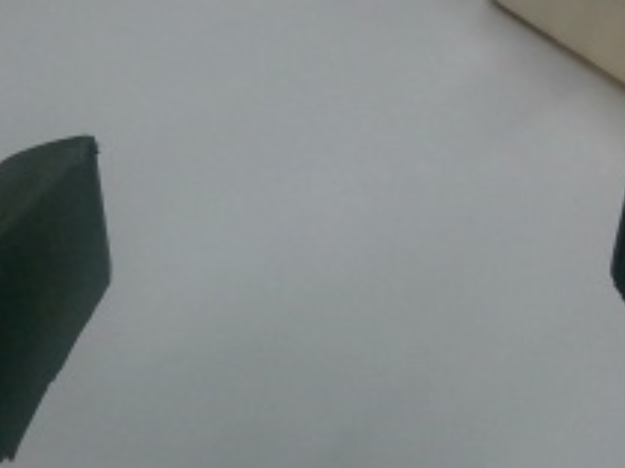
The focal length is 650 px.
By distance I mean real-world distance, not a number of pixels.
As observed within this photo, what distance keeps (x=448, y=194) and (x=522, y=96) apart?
0.280 ft

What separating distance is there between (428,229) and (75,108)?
0.176 meters

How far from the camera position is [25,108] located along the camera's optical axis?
0.306m

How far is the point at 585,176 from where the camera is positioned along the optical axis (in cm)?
30.0

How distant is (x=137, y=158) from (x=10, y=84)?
8.4 cm

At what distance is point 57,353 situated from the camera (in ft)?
0.275

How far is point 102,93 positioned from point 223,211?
9.8 centimetres

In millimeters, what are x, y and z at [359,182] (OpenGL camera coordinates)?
(22, 24, -289)

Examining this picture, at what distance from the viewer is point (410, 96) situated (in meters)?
0.327

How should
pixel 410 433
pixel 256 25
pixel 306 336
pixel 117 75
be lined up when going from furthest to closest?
pixel 256 25 > pixel 117 75 > pixel 306 336 > pixel 410 433

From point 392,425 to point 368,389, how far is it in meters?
0.015

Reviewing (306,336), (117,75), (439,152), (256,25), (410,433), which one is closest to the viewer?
(410,433)

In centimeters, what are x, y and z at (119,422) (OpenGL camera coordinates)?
(-6.4, -6.2, -21.7)

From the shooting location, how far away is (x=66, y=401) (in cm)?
22.1

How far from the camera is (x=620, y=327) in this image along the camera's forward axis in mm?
251

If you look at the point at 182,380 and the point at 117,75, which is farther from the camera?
the point at 117,75

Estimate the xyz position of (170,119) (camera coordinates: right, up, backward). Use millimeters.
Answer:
(-68, 55, -307)

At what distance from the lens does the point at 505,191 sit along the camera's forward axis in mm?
291

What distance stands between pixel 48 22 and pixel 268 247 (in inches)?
7.66

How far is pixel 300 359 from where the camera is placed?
0.235 m

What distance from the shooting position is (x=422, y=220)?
278 mm

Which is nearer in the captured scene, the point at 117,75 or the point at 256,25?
the point at 117,75

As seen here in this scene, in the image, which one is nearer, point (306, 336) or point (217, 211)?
point (306, 336)
